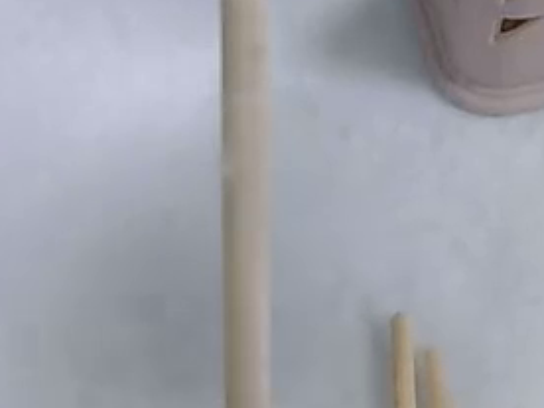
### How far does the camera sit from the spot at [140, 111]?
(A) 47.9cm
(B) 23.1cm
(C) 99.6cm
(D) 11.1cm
B

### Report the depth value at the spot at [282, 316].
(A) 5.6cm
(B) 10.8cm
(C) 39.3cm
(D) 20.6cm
D

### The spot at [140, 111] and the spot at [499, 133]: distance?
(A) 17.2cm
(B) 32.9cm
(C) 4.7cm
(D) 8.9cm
D

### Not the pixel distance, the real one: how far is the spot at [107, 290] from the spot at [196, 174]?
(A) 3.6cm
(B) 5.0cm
A

